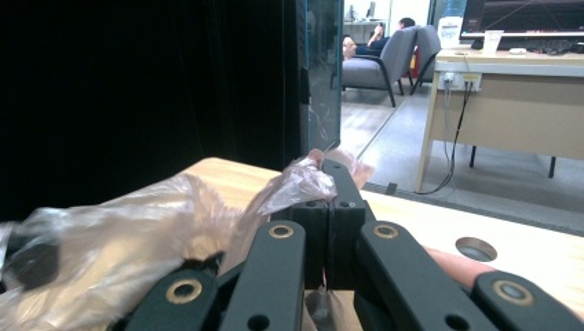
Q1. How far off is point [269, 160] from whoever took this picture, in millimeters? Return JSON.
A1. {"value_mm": 1633}

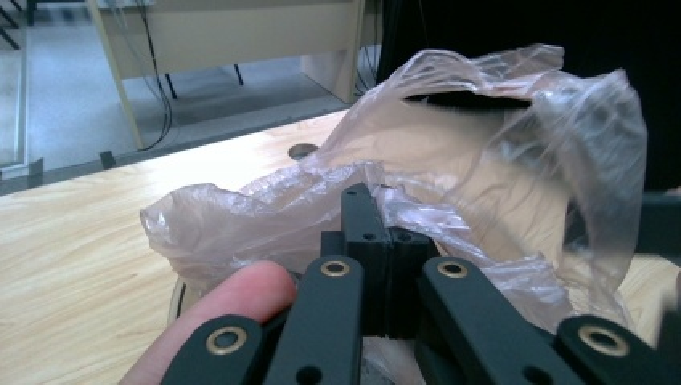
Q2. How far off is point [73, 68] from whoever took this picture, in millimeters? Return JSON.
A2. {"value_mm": 2126}

